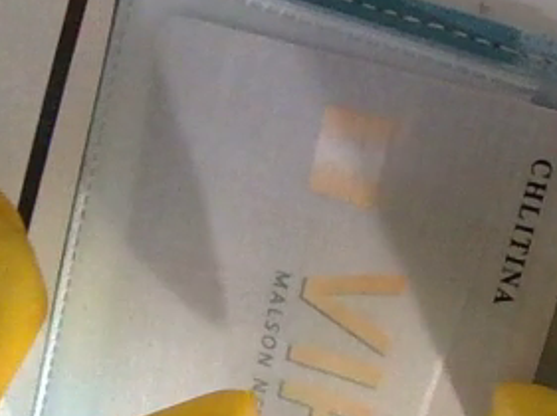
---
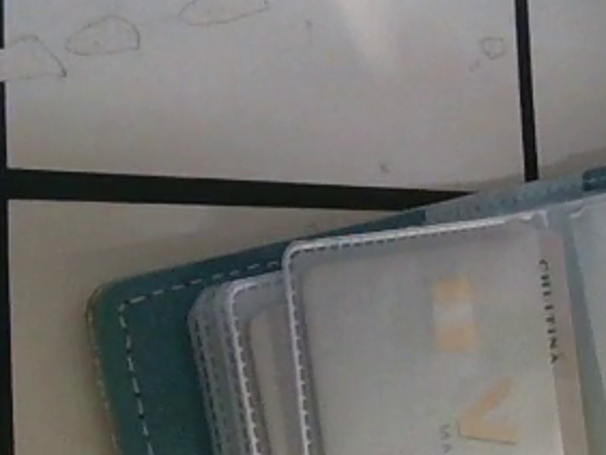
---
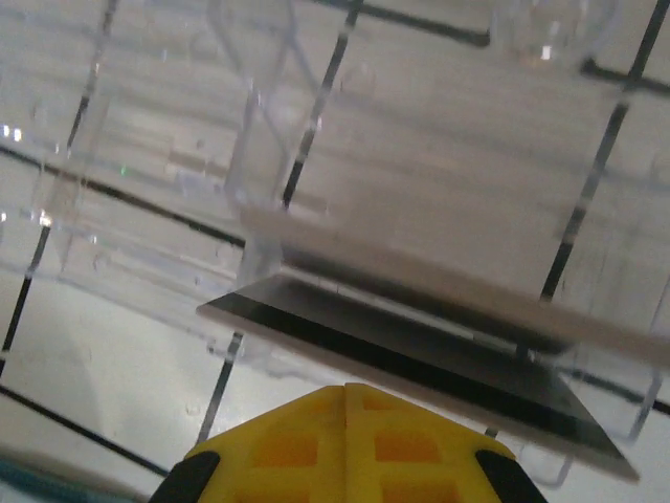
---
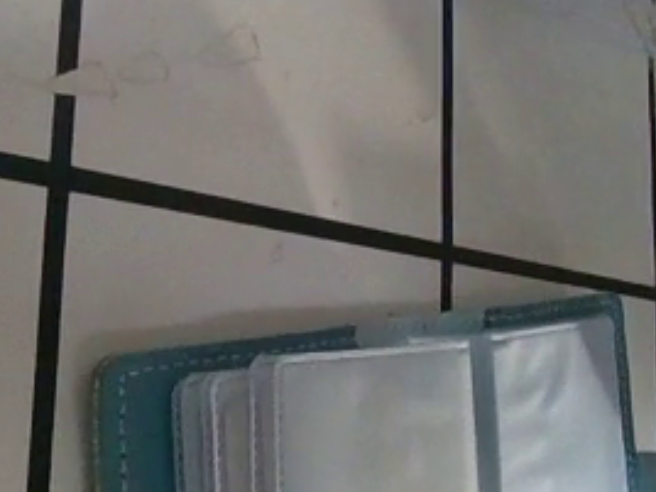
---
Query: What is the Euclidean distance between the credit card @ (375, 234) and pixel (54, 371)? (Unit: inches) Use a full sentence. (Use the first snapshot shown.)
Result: Pixel (54, 371) lies at a distance from the credit card @ (375, 234) of about 2.2 inches.
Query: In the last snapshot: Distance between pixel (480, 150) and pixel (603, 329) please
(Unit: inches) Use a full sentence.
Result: The Euclidean distance from pixel (480, 150) to pixel (603, 329) measures 2.1 inches.
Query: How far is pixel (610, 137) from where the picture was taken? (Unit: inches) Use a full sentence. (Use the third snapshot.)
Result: From the lens, pixel (610, 137) is about 5.4 inches away.
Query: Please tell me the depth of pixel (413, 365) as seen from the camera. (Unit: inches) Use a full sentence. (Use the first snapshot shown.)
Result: Along the camera's viewing axis, pixel (413, 365) is 3.7 inches out.
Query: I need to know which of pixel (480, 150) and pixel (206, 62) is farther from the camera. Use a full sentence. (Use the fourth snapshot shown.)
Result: When pixel (480, 150) and pixel (206, 62) are compared by camera distance, the farther is pixel (480, 150).
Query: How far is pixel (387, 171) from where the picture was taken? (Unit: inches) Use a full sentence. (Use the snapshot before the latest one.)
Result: Pixel (387, 171) lies at roughly 5.9 inches from the camera.
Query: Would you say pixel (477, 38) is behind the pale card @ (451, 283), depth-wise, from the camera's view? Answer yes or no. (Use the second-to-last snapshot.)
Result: Yes.
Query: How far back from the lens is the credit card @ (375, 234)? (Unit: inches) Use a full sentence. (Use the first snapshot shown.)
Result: The credit card @ (375, 234) lies at roughly 3.7 inches from the camera.
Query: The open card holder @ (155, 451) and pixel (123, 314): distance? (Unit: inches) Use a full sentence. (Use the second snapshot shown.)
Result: The open card holder @ (155, 451) and pixel (123, 314) sit about 0.7 inches from each other.
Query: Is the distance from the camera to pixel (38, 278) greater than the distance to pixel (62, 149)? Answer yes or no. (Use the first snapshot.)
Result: No.
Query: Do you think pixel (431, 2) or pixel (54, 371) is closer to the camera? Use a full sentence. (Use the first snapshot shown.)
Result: Of pixel (431, 2) and pixel (54, 371), the one in front from the camera's view is pixel (431, 2).
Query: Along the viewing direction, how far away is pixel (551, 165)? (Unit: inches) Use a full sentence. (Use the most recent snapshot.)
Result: Measured from the camera, pixel (551, 165) is 10.0 inches away.
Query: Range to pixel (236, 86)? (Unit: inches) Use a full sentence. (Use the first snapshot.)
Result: Pixel (236, 86) is at a depth of 3.8 inches.
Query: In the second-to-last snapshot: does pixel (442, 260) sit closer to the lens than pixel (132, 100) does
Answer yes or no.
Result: Yes.
